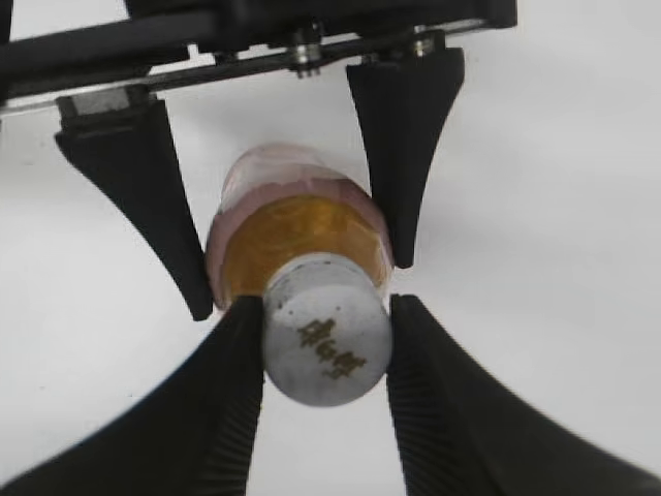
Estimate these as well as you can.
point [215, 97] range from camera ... 31 centimeters.
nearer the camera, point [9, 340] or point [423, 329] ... Point [423, 329].
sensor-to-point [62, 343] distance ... 31 centimeters.
